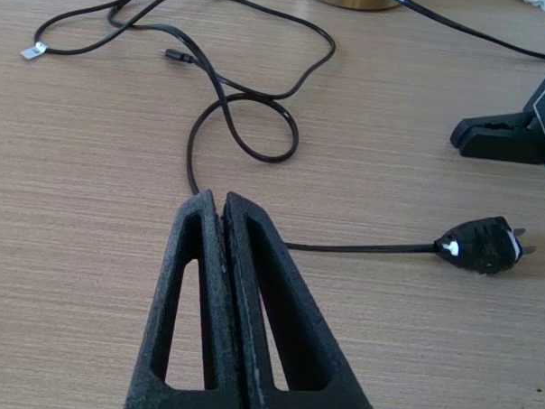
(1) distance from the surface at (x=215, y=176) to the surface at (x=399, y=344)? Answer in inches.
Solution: 5.5 in.
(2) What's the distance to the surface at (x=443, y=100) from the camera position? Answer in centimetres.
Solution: 44.7 cm.
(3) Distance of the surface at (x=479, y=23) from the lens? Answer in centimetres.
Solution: 52.2 cm.
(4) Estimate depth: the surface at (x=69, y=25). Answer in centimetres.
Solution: 42.0 cm.
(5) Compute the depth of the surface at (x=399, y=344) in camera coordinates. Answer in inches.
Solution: 12.2 in.
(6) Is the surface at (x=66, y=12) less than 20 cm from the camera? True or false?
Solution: False.
